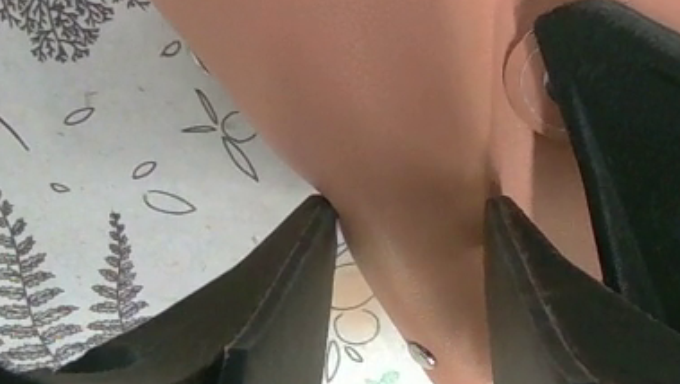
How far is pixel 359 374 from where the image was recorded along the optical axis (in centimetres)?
17.6

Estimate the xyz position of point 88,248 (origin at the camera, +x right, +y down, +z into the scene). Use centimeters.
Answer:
(-4.9, 1.1, 15.9)

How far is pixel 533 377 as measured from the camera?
0.087 m

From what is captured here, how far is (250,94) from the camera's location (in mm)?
131

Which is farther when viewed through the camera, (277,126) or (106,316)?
(106,316)

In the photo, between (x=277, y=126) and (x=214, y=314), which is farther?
(x=277, y=126)

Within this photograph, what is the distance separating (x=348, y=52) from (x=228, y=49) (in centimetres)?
2.0

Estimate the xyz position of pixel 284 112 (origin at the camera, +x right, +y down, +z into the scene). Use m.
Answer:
(-0.009, -0.014, 0.133)

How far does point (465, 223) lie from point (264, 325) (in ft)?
0.223

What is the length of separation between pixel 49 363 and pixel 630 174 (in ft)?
0.395

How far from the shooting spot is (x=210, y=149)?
154mm

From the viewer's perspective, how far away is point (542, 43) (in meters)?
0.126

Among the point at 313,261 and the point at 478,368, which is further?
the point at 478,368

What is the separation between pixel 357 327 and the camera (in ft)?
0.562

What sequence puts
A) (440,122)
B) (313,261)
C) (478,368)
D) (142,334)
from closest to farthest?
(142,334) < (313,261) < (440,122) < (478,368)

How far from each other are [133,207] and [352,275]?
0.046 m

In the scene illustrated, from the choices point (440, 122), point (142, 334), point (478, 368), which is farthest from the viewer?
point (478, 368)

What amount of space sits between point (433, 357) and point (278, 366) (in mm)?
76

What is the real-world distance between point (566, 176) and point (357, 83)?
46mm

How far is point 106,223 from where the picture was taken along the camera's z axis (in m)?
0.157

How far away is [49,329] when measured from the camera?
16.4cm

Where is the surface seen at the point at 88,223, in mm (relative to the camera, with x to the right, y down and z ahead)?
(-48, 6, 157)

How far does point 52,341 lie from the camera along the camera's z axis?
0.542ft
